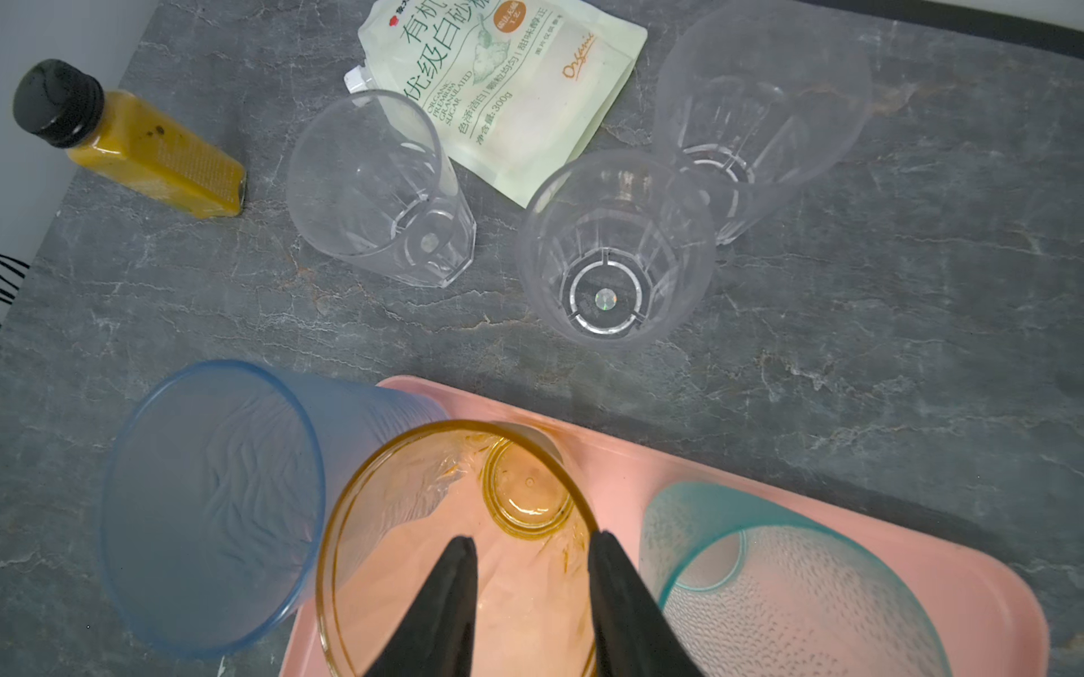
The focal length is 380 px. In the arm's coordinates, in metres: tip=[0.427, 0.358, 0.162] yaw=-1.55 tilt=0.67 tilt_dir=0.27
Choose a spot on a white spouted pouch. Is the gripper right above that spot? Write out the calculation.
White spouted pouch: at (514, 71)
Where the gripper would land: (570, 466)
Error right in the image ≈ -0.033 m
Error up in the image ≈ 0.255 m
Image right, in the arm's axes = (cos(yaw), sin(yaw)) = (cos(-1.55), sin(-1.55)) = (0.021, -1.000)
Image up, in the arm's axes = (-sin(yaw), cos(yaw)) = (1.000, 0.021)
Move = error right · image right + error up · image up = -0.033 · (0.021, -1.000) + 0.255 · (1.000, 0.021) = (0.254, 0.038) m
Target = tip + move = (0.427, 0.358) + (0.254, 0.038) = (0.681, 0.396) m
Length of the move = √(0.254² + 0.038²) = 0.257 m
Lined up (within 0.02 m)? 0.257 ≥ 0.02, so no
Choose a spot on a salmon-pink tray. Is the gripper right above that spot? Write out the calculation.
Salmon-pink tray: at (980, 605)
Where the gripper would land: (570, 466)
Error right in the image ≈ 0.206 m
Error up in the image ≈ -0.060 m
Image right, in the arm's axes = (cos(yaw), sin(yaw)) = (cos(-1.55), sin(-1.55)) = (0.021, -1.000)
Image up, in the arm's axes = (-sin(yaw), cos(yaw)) = (1.000, 0.021)
Move = error right · image right + error up · image up = 0.206 · (0.021, -1.000) + (-0.060) · (1.000, 0.021) = (-0.056, -0.207) m
Target = tip + move = (0.427, 0.358) + (-0.056, -0.207) = (0.371, 0.151) m
Length of the move = √((-0.056)² + (-0.207)²) = 0.214 m
Lined up (within 0.02 m)? 0.214 ≥ 0.02, so no
